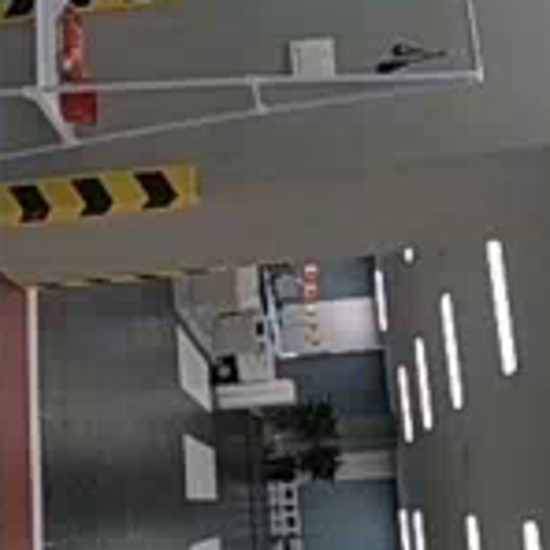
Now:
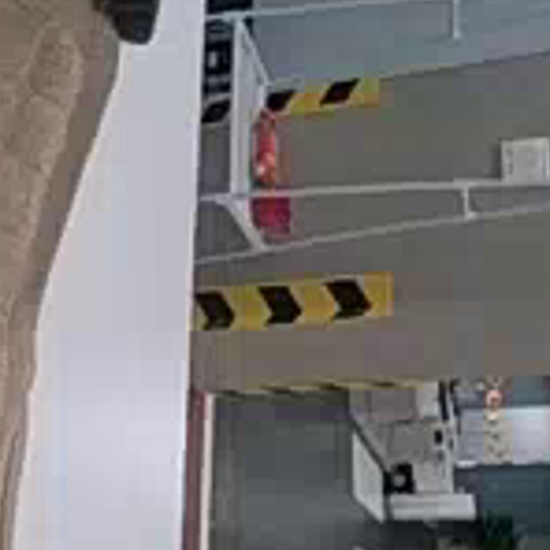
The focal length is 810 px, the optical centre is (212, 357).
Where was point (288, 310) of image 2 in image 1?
[100, 201]
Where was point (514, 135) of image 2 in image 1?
[302, 35]
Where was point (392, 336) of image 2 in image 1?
[199, 224]
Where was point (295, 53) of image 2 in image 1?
out of view
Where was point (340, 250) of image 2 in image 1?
[145, 144]
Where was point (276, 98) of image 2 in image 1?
out of view
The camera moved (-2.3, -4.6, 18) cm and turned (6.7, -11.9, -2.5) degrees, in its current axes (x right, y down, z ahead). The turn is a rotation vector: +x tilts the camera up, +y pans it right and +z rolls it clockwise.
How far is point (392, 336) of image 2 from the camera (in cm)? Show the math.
Same point in image 1: (199, 224)
Lens distortion: small
With the camera's turn undone = (199, 224) rotated by (-6.7, 11.9, 2.5) degrees = (372, 322)
Disparity in x = 372 - 392 = -20 px
Pixels from centre = 372 - 212 = 160 px
Depth = (focal length · move right - pixels from centre · move ahead) / disparity = (810 · (-2.3) - 160 · 18) / (-20) = (-1863 - 2880) / (-20) = -4743 / (-20) = 237.2 cm
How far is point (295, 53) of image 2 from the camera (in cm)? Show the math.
Same point in image 1: out of view, so can't triangulate
Estimated depth ≈ 236.3 cm
